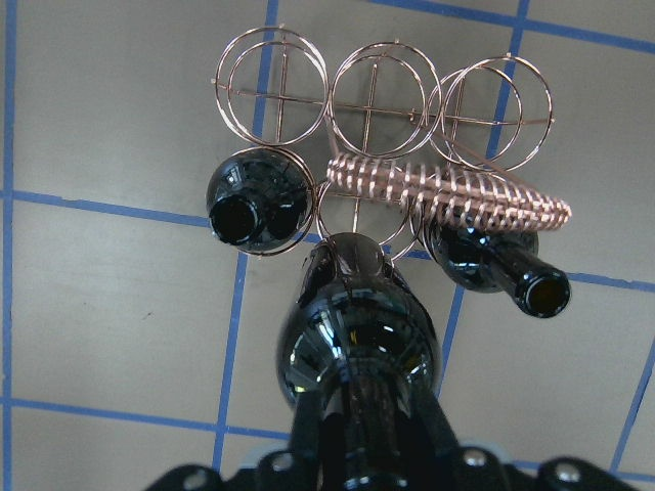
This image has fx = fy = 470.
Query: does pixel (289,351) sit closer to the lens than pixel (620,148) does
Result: yes
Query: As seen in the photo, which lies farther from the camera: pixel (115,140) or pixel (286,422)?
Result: Probably pixel (286,422).
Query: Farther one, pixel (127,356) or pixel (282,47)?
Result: Looks like pixel (127,356).
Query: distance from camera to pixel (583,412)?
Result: Looks like 557 millimeters.
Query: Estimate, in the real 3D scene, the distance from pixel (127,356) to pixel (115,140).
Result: About 236 millimeters apart.
